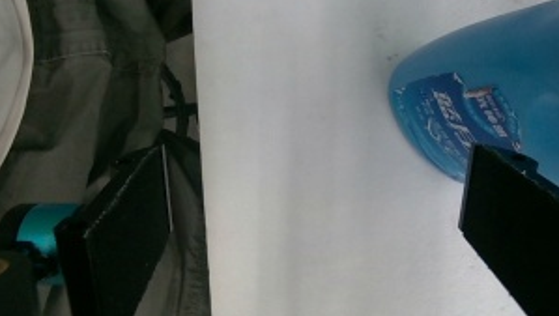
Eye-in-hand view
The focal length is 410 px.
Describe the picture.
Two black gripper fingers are seen over a white surface with a labelled blue bottle at the right and dark, wrinkled fabric at the left.
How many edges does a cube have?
Twelve
Tell me the distance between the spot at pixel 337,191 and the bottle at 550,88. Use cm. Digits only.
15.7
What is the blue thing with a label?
A plastic bottle
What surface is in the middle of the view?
It is a plain, smooth white surface, like a tabletop.
I need the actual distance from the spot at pixel 249,88 to the spot at pixel 451,34, not the on-screen one. Use cm. Digits only.
12.1
